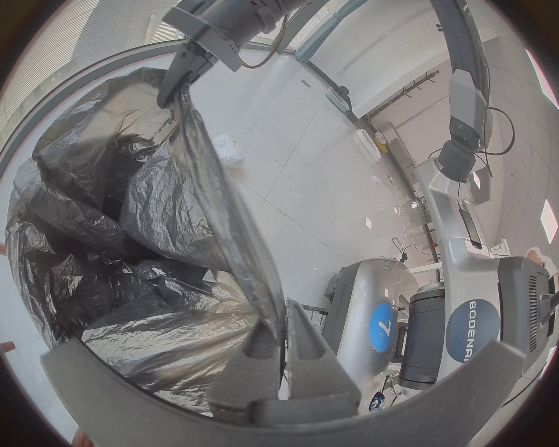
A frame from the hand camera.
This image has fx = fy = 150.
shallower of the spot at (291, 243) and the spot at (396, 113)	the spot at (291, 243)
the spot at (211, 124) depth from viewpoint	45.3 centimeters
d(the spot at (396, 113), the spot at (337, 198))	322.7 centimeters
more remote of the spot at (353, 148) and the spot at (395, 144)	the spot at (395, 144)
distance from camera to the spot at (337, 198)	73.9 centimeters
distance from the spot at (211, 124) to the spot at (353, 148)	127.2 centimeters
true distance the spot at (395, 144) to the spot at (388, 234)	284.8 centimeters
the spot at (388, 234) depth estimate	106.9 centimeters
